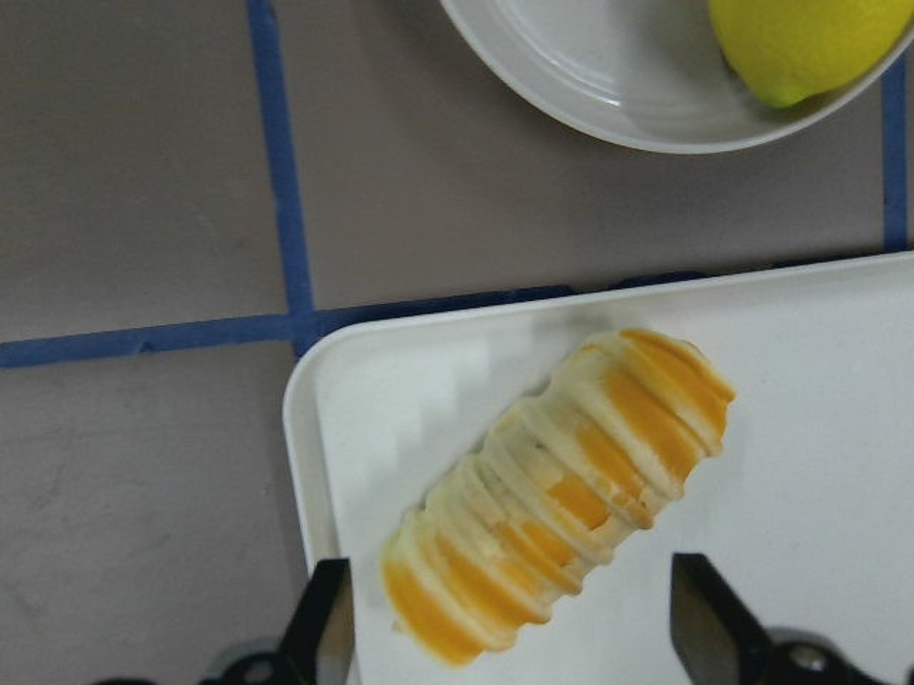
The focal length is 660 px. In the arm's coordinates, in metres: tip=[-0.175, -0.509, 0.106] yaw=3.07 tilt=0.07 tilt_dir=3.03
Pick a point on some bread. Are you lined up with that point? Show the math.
Bread: at (576, 470)
Going straight down, the gripper lands at: (480, 487)
Error right in the image ~ 0.030 m
Error up in the image ~ 0.009 m
Image right, in the arm's axes = (cos(yaw), sin(yaw)) = (cos(3.07), sin(3.07)) = (-0.997, 0.072)
Image up, in the arm's axes = (-sin(yaw), cos(yaw)) = (-0.072, -0.997)
Move = error right * image right + error up * image up = 0.030 * (-0.997, 0.072) + 0.009 * (-0.072, -0.997) = (-0.031, -0.007) m
Target = tip + move = (-0.175, -0.509) + (-0.031, -0.007) = (-0.206, -0.516) m
Distance to move = sqrt((-0.031)**2 + (-0.007)**2) = 0.032 m
Lined up (within 0.02 m)? 0.032 >= 0.02, so no
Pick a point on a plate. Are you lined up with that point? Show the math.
Plate: at (633, 72)
Going straight down, the gripper lands at: (480, 487)
Error right in the image ~ 0.060 m
Error up in the image ~ 0.147 m
Image right, in the arm's axes = (cos(yaw), sin(yaw)) = (cos(3.07), sin(3.07)) = (-0.997, 0.072)
Image up, in the arm's axes = (-sin(yaw), cos(yaw)) = (-0.072, -0.997)
Move = error right * image right + error up * image up = 0.060 * (-0.997, 0.072) + 0.147 * (-0.072, -0.997) = (-0.070, -0.142) m
Target = tip + move = (-0.175, -0.509) + (-0.070, -0.142) = (-0.245, -0.651) m
Distance to move = sqrt((-0.070)**2 + (-0.142)**2) = 0.158 m
Lined up (within 0.02 m)? 0.158 >= 0.02, so no
